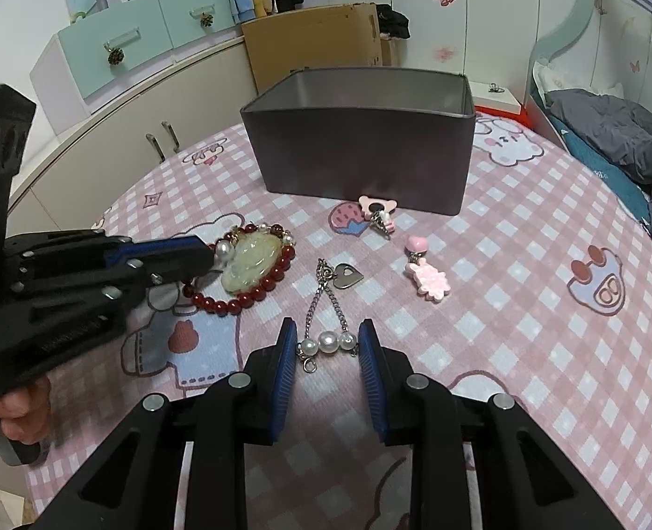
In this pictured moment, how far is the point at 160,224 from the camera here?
0.21 m

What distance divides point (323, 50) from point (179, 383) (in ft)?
3.31

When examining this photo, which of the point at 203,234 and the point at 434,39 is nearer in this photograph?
the point at 203,234

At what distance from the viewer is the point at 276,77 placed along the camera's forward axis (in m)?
0.90

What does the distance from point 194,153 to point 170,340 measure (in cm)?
22.6

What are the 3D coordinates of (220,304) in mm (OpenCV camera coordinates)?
(-57, 21, 147)

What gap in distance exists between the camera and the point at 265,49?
2.658 ft

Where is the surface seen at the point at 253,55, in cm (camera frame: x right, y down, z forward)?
(-27.2, -77.5, 84.0)

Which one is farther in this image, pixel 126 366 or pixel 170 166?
pixel 170 166

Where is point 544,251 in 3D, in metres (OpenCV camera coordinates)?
(0.135, -0.007, 0.141)

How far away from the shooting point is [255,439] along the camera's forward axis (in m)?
0.07

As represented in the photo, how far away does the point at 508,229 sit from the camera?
0.510 ft

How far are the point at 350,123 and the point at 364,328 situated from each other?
4.21 inches

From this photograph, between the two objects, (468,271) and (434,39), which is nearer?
(468,271)

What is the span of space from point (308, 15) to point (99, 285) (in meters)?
0.99

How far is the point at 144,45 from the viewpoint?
1.803ft

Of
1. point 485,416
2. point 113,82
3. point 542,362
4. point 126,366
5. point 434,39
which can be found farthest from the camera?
point 434,39

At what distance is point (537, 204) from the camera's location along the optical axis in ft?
0.54

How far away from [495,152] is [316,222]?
17.0 centimetres

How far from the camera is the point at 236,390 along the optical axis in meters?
0.07

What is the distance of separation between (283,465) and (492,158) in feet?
0.84

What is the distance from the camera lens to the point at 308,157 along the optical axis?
0.17 meters

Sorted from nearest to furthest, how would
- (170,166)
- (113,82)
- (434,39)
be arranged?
1. (170,166)
2. (113,82)
3. (434,39)
